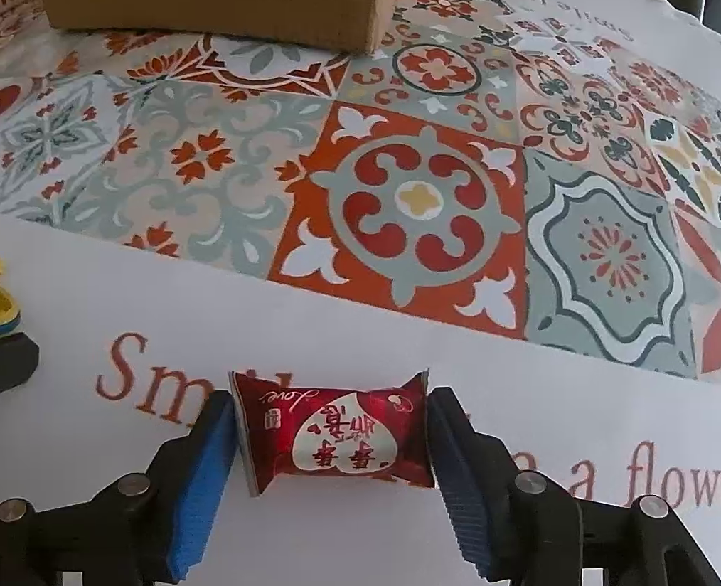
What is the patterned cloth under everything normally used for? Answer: It is normally used to cover and protect a table.
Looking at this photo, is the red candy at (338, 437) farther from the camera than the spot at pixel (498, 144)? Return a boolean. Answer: False
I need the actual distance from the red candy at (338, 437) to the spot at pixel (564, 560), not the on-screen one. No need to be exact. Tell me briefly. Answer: That's roughly 6 cm.
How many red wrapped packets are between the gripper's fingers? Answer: There is one red wrapped packet between the fingers.
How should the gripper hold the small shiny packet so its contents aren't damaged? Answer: Close on it gently, with just enough force to keep it from slipping.
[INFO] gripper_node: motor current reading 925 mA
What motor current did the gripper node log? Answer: The gripper node logged a motor current of 925 mA.
